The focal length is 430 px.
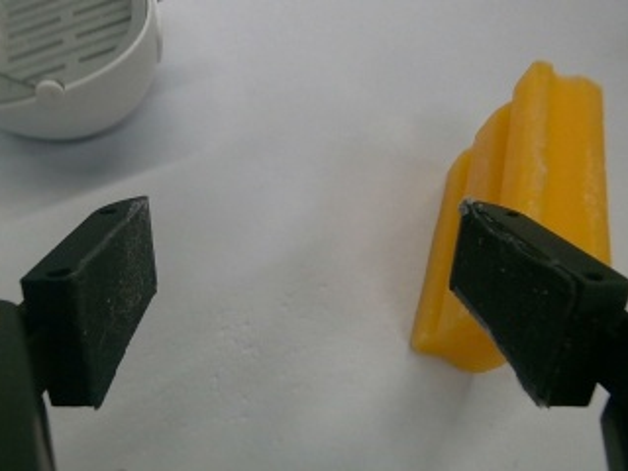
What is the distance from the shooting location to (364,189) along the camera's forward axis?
0.211 metres

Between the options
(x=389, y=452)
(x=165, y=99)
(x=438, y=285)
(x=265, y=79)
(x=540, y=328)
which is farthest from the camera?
(x=265, y=79)

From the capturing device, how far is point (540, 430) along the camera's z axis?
167mm

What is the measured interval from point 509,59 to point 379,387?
0.789 feet

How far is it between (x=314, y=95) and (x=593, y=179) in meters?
0.143

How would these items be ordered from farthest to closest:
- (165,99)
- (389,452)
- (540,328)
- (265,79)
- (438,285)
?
(265,79) → (165,99) → (438,285) → (389,452) → (540,328)

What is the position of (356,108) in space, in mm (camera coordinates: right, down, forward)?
(23, -70, 240)

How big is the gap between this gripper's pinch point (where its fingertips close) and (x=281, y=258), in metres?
0.076

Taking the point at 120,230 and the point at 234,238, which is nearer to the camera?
the point at 120,230

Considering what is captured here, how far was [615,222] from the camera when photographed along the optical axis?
0.772 feet

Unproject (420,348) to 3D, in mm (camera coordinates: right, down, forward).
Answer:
(41, 44, 169)

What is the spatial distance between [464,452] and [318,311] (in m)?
0.072

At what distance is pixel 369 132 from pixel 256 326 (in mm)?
125

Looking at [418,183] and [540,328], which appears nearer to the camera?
[540,328]

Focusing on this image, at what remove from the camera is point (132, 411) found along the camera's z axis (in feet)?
0.458

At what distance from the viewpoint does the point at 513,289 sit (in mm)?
89

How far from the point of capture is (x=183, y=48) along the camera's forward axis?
0.239 metres

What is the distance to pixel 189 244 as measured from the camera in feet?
0.578

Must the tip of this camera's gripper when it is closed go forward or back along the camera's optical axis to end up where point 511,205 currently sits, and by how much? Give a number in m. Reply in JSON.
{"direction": "forward", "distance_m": 0.034}

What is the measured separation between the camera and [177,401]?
144 millimetres

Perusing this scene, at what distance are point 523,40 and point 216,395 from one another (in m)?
0.309

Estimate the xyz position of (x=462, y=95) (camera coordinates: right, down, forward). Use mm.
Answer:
(88, -84, 263)

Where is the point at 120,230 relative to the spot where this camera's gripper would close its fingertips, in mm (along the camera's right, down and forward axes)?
(-36, 4, -21)

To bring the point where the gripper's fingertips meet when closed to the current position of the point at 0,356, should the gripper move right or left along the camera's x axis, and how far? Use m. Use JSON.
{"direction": "left", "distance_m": 0.041}

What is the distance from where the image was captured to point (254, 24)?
0.261 m

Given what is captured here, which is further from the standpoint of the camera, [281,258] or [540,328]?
[281,258]
